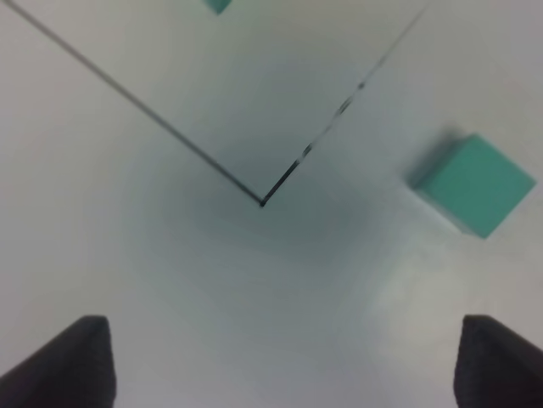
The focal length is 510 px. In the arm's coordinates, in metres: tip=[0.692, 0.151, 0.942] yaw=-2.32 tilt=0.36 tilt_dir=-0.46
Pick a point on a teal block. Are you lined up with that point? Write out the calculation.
Teal block: at (476, 186)
Where the gripper would land: (314, 238)
Offset right in the picture ≈ 0.084 m
Offset up in the picture ≈ 0.032 m
Picture right, in the arm's axes = (cos(yaw), sin(yaw)) = (cos(-2.32), sin(-2.32)) = (-0.681, -0.732)
Picture up, in the arm's axes = (-sin(yaw), cos(yaw)) = (0.732, -0.681)
Move = offset right × picture right + offset up × picture up = 0.084 × (-0.681, -0.732) + 0.032 × (0.732, -0.681) = (-0.034, -0.083) m
New position = tip + move = (0.692, 0.151) + (-0.034, -0.083) = (0.658, 0.068) m
Distance to move = √((-0.034)² + (-0.083)²) = 0.090 m
Lined up (within 0.02 m)? 0.090 ≥ 0.02, so no
